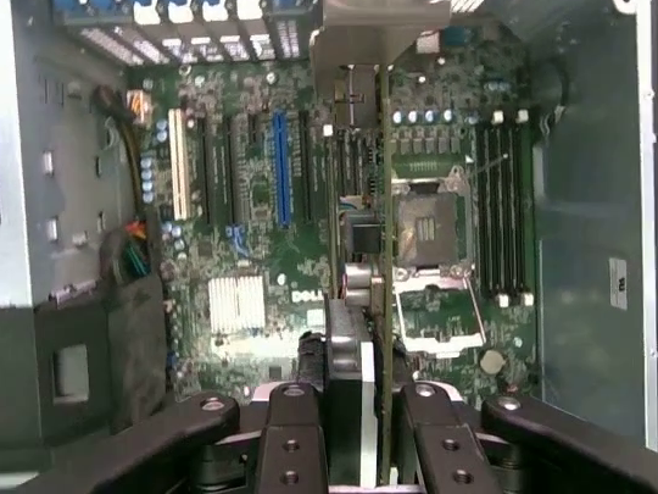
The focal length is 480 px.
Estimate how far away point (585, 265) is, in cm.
32.1
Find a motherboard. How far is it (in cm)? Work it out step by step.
Pixel: (250, 164)
Opposite edges: (161, 251), (531, 208)
Span in pixels = √((531 - 161)² + (251 - 208)²) = 372 px
Actual span ≈ 30.6 cm
Depth = focal length · actual span / span in pixels = 480 · 30.6 / 372 = 39.5 cm
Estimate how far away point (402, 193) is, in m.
0.391
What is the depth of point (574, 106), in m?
0.326
